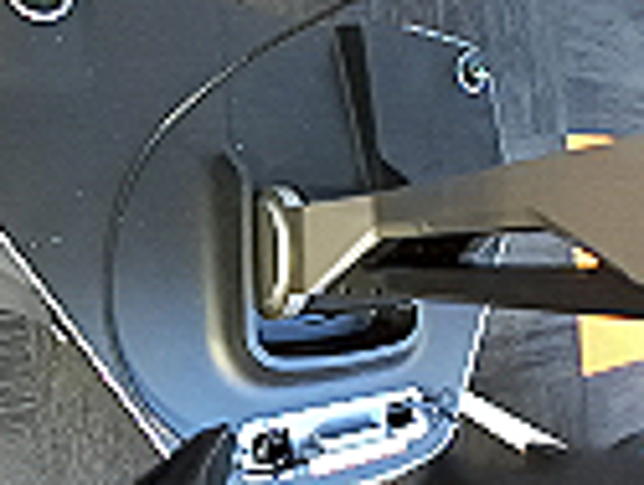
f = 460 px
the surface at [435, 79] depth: 0.654 m
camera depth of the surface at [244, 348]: 0.431 m
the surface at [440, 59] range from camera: 0.665 m
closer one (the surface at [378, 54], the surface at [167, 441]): The surface at [167, 441]
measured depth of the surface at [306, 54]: 0.601 m
